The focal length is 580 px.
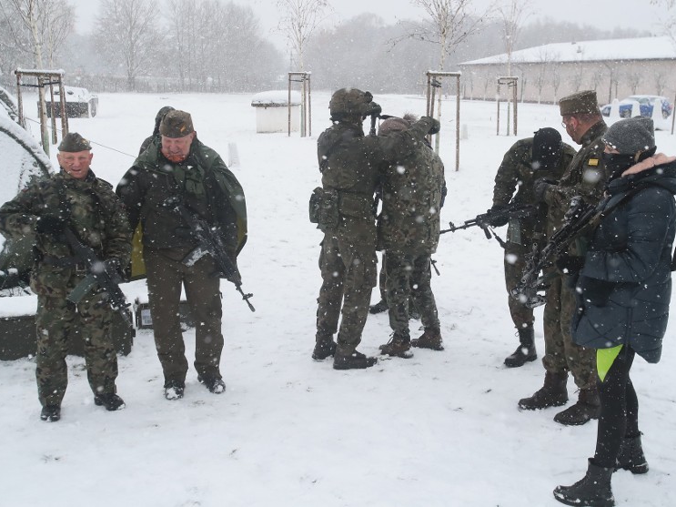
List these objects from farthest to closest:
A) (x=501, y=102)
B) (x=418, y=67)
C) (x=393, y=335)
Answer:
(x=418, y=67)
(x=501, y=102)
(x=393, y=335)

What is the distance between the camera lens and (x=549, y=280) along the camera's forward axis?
12.8 feet

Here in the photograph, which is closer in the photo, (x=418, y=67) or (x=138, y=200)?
(x=138, y=200)

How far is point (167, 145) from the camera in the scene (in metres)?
4.04

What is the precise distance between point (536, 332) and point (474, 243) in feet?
11.6

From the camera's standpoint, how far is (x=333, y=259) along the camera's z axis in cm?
486

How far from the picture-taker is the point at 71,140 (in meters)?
3.81

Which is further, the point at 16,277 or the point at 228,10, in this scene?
the point at 228,10

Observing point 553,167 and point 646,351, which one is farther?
point 553,167

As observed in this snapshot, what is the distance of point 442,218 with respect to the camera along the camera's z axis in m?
10.5

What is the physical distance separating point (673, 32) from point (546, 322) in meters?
45.4

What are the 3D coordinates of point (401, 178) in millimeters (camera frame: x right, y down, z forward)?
(524, -615, 4796)

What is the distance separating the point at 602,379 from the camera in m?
2.99

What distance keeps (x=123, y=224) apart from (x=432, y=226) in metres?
2.52

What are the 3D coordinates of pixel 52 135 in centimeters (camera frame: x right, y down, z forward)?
(-765, -317, 1535)

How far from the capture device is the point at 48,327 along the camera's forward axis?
382cm

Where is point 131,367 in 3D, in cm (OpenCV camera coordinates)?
(-175, 96, 486)

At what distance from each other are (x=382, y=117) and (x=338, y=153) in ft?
2.05

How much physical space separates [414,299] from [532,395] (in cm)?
136

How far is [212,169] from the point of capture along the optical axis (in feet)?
13.9

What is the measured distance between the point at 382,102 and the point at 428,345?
30778 millimetres

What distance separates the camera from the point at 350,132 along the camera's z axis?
4582mm

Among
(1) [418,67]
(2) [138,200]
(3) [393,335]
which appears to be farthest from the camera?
(1) [418,67]
